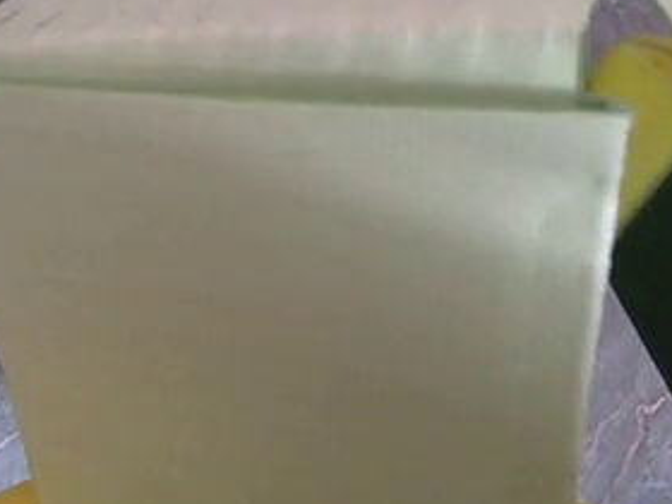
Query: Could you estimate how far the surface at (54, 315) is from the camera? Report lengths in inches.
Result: roughly 2.5 in
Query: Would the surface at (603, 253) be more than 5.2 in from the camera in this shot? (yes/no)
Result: no
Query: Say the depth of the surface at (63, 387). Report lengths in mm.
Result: roughly 66 mm
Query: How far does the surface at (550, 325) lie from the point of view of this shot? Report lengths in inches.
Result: roughly 2.2 in
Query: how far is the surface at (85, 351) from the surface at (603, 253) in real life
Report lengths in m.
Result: roughly 0.035 m
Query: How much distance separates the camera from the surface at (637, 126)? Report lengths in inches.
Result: roughly 6.5 in
